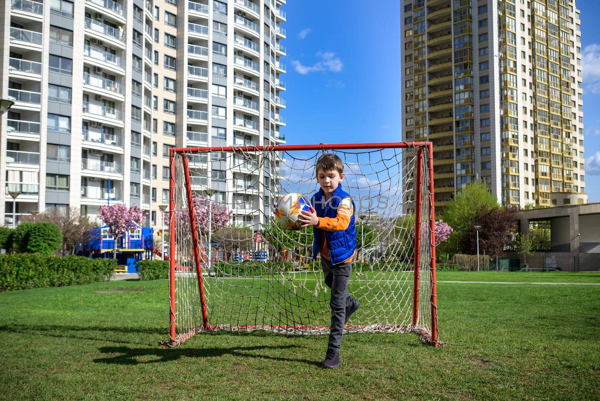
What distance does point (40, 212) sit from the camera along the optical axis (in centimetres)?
3516

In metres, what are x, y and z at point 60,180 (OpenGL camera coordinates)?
(-19.67, 1.61, -39.06)

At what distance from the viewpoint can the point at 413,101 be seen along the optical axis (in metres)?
78.3

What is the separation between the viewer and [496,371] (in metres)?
4.46

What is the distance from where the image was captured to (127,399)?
12.6ft

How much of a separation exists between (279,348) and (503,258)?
164 feet

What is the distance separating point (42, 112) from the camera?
38062 mm

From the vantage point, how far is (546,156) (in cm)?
7475

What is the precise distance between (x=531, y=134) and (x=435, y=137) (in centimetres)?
1421

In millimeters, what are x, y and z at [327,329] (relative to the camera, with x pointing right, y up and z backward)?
(390, -1850, -6840)

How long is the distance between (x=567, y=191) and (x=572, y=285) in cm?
6804

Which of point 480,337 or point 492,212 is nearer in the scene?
point 480,337

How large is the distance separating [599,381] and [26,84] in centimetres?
4384

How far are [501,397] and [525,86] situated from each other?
77757 millimetres

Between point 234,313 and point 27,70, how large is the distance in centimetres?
3746

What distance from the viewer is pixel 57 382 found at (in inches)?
169

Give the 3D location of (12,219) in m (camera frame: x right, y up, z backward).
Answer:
(-22.04, -1.48, -36.53)

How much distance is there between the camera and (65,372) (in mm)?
4652

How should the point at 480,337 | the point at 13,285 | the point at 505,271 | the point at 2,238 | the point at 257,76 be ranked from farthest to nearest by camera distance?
the point at 257,76
the point at 505,271
the point at 2,238
the point at 13,285
the point at 480,337

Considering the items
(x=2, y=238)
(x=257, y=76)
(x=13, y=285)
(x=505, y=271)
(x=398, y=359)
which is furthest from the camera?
(x=257, y=76)

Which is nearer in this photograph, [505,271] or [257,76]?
[505,271]

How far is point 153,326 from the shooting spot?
7.64m
